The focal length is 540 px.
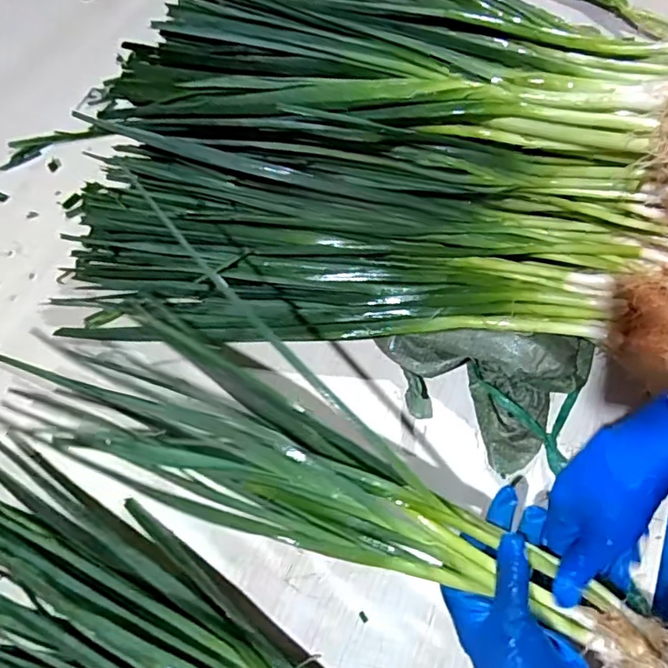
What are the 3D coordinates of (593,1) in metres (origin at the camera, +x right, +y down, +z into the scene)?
(0.382, -0.491, 0.717)

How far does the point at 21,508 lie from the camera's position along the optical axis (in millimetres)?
537

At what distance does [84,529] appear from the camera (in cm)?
50.7

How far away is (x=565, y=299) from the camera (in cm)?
47.5

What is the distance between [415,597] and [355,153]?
0.413 m

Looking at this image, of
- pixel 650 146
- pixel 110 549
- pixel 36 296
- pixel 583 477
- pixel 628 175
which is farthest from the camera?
pixel 36 296

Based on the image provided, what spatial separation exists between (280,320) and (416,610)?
290mm

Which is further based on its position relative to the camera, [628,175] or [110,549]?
[110,549]

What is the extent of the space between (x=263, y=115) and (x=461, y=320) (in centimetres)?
27.6

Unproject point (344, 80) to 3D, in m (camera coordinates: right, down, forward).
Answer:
(0.014, -0.245, 0.516)

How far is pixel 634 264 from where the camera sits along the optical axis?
0.472 m

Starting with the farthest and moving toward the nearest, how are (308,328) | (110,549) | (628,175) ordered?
(308,328) → (110,549) → (628,175)

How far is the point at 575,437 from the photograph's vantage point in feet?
1.570

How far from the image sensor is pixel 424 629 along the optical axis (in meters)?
0.440

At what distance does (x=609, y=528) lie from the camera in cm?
33.8

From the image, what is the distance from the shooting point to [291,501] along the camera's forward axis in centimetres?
42.7

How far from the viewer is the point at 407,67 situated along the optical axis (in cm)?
50.0

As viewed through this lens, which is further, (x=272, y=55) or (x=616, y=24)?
(x=616, y=24)

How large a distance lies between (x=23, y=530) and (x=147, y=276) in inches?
10.04

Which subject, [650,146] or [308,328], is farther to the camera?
[308,328]

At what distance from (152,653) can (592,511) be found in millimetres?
331

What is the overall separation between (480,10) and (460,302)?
0.326 m

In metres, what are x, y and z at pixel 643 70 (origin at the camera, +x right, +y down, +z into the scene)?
(0.315, -0.269, 0.490)
